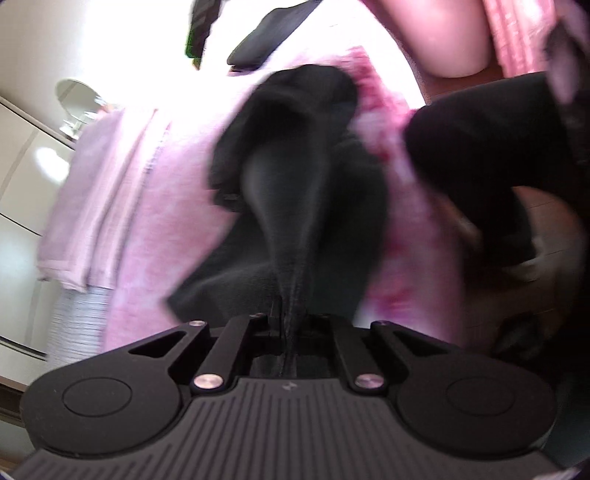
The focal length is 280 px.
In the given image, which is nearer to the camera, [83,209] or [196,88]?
[83,209]

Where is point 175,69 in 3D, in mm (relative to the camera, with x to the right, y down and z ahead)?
(-582, -862, 1129)

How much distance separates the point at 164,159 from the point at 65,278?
518 mm

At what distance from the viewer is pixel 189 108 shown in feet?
3.088

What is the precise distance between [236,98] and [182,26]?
765 mm

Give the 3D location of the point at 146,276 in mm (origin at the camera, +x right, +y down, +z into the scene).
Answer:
(-337, 90, 583)

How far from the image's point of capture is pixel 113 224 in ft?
2.445

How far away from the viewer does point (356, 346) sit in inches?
3.04

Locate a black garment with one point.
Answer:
(295,206)

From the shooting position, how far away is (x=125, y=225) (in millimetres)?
778

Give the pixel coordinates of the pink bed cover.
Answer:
(147,222)

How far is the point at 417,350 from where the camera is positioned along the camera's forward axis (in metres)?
0.076

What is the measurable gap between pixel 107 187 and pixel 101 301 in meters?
0.359

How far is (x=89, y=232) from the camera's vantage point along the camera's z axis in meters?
0.669

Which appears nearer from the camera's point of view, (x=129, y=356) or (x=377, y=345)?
(x=129, y=356)

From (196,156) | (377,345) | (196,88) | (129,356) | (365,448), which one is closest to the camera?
(365,448)

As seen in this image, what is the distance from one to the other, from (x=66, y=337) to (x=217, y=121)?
82.7 cm

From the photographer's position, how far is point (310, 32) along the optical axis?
0.589 meters

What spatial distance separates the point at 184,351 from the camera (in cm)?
7.3
